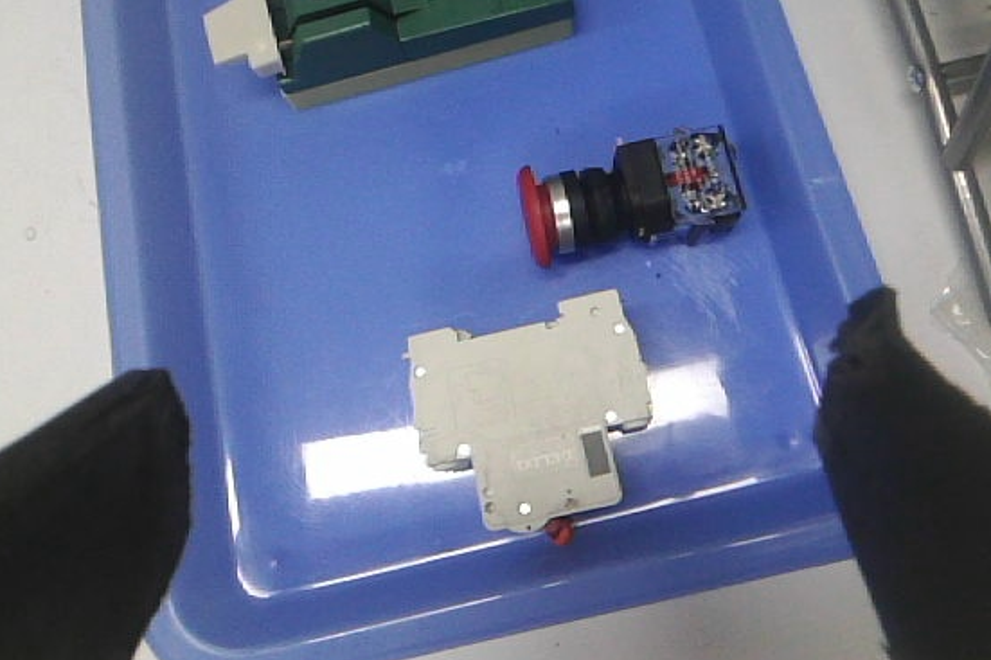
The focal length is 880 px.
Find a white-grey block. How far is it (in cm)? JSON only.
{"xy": [529, 409], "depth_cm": 28.0}
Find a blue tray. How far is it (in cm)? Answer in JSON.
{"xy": [196, 274], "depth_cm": 33.9}
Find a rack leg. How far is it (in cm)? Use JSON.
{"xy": [972, 191], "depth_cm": 31.4}
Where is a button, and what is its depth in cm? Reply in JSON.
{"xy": [637, 195], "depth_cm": 30.5}
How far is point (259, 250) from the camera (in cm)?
34.2
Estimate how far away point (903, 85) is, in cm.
34.5
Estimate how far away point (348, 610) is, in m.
0.29
